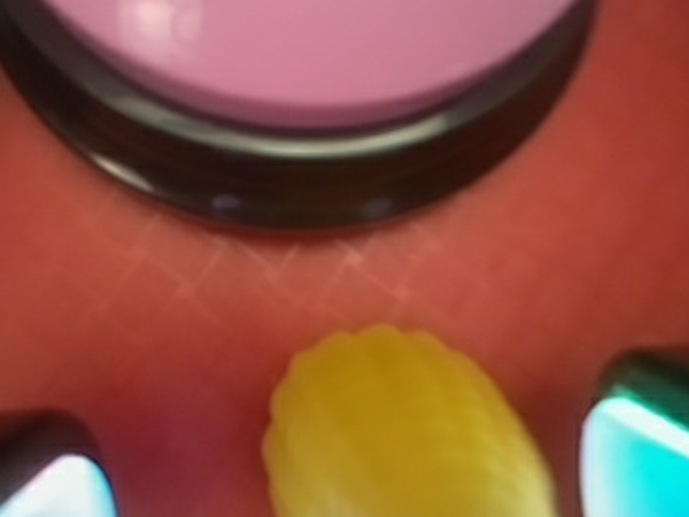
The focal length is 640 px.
The range from the camera to the yellow cone toy at pixel 410,490 is 5.6 cm.
Relative to the camera, the spot at 174,398 sits at a depth of 8.6 cm.
In the real scene, the spot at 271,41 and the yellow cone toy at pixel 410,490 are separated by 4.2 cm, point to point.
The real-world distance between the spot at 408,421 and the spot at 174,398 is approximately 3.9 cm.
From the spot at 242,392 to the spot at 566,392 it is 4.7 cm.
The estimated depth of the spot at 408,421 from the camera is 5.9 cm.
The spot at 255,190 has a depth from the camera of 7.3 cm.
From the lens, the spot at 543,284 is about 9.4 cm away.
